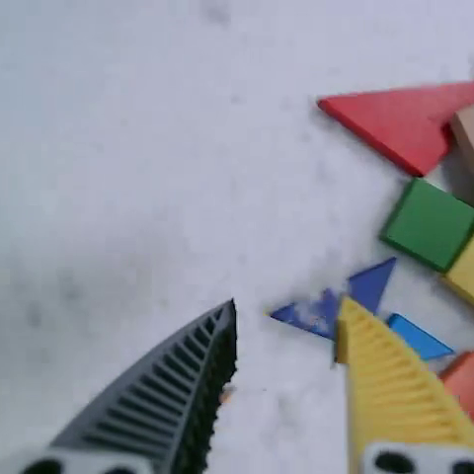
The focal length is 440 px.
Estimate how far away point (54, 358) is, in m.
0.211
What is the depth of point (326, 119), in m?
0.231
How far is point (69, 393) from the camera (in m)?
0.209
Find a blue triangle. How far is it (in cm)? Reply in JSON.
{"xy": [424, 343], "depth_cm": 21.1}
